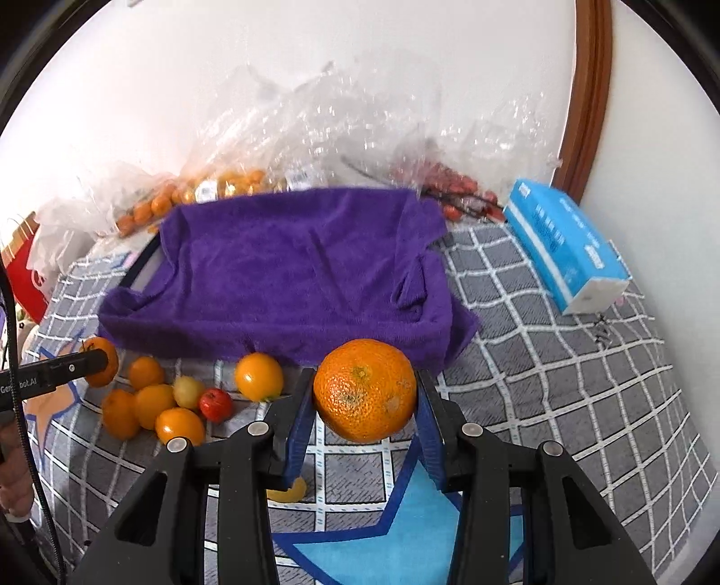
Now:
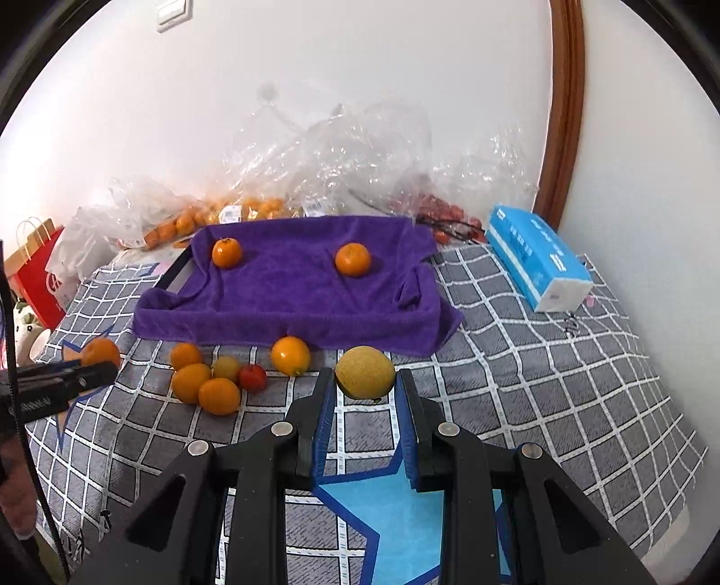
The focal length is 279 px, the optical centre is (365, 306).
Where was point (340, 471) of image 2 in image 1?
[319, 527]
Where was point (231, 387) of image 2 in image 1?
[192, 418]
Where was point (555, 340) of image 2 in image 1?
[586, 354]
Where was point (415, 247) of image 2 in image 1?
[420, 228]
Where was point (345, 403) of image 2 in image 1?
[327, 441]
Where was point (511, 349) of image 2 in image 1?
[537, 368]
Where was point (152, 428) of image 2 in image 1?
[118, 457]
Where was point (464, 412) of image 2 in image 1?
hidden
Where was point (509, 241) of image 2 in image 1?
[534, 224]
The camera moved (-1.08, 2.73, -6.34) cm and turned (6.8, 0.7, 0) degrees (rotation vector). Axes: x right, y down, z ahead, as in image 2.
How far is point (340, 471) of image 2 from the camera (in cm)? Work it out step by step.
Same point in image 1: (319, 527)
Lens distortion: too large to triangulate
Depth ~ 17.0 cm
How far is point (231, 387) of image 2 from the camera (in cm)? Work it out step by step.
Same point in image 1: (192, 418)
Lens distortion: too large to triangulate
Depth ~ 20.0 cm
